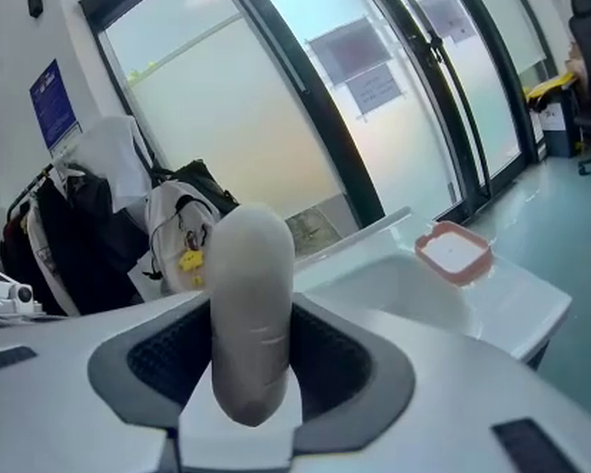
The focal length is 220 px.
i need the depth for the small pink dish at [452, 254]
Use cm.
Approximately 32.7 centimeters.

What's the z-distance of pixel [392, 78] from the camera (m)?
Roughly 1.060 meters from the viewpoint.

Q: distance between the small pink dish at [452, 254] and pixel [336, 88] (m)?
Just about 1.116 meters.

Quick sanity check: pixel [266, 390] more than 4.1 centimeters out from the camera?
yes

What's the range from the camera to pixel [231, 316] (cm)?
It's 8.5 centimeters away.

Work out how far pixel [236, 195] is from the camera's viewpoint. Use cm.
Looks like 122.3 centimeters.

